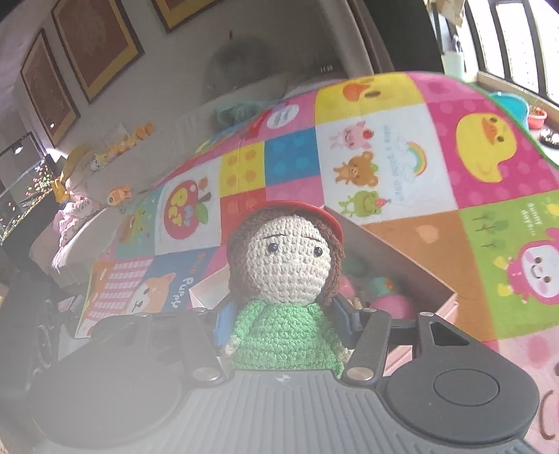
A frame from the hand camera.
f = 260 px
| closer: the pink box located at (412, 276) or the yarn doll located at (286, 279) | The yarn doll |
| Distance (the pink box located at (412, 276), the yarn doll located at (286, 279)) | 0.14 m |
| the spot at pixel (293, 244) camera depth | 0.12 m |
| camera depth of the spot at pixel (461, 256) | 0.25 m |
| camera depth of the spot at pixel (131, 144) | 1.44 m |
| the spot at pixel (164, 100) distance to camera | 1.30 m |
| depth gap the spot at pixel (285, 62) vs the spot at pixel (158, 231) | 0.49 m |
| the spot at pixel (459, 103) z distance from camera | 0.32 m |
